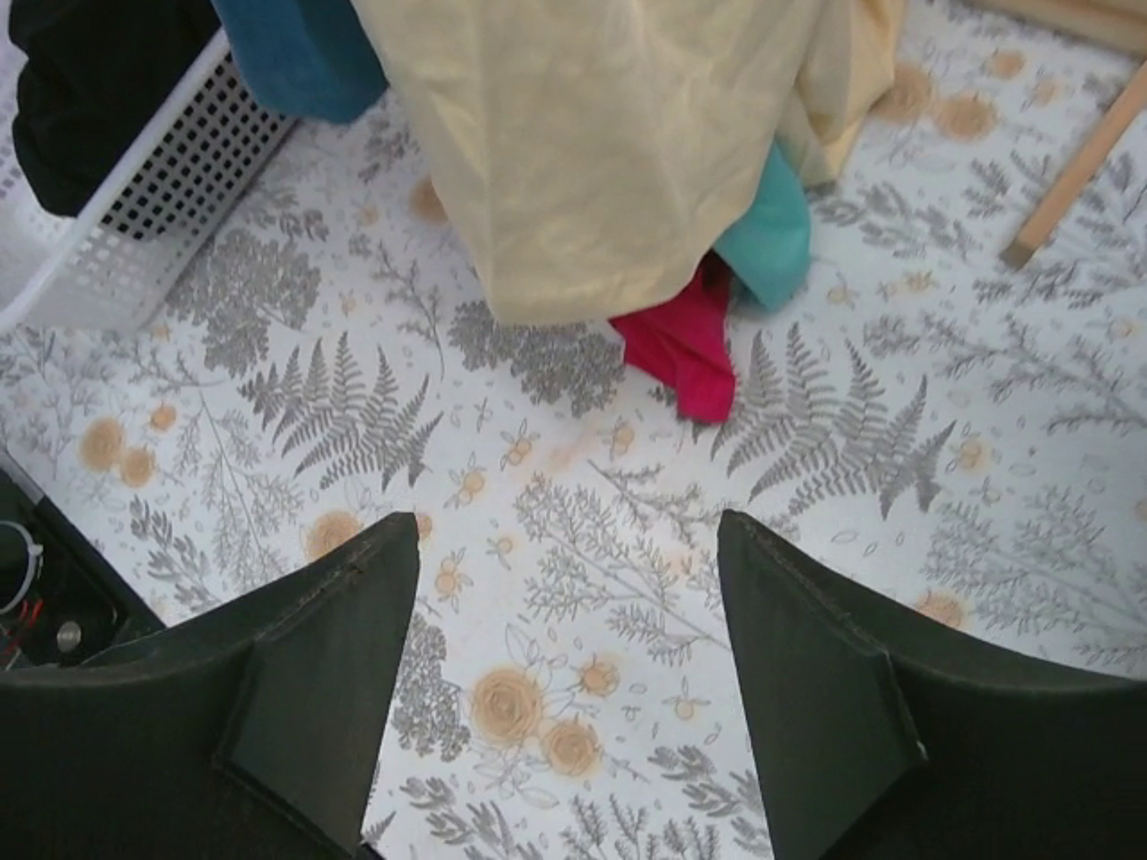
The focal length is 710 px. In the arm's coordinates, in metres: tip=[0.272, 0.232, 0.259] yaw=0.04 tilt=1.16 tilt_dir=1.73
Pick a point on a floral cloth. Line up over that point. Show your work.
Floral cloth: pixel (938, 429)
Where the gripper would land: (696, 592)
Offset right in the picture ≈ 0.127 m
Offset up in the picture ≈ 0.079 m
Picture right, in the arm's axes = (cos(yaw), sin(yaw)) = (cos(0.04), sin(0.04)) = (0.999, 0.040)
Picture up, in the arm's axes = (-sin(yaw), cos(yaw)) = (-0.040, 0.999)
Move = offset right × picture right + offset up × picture up = 0.127 × (0.999, 0.040) + 0.079 × (-0.040, 0.999) = (0.124, 0.084) m
New position = tip + move = (0.272, 0.232) + (0.124, 0.084) = (0.396, 0.316) m
Distance to move = √(0.124² + 0.084²) = 0.150 m
Lined up already (within 0.02 m)? 0.150 ≥ 0.02, so no
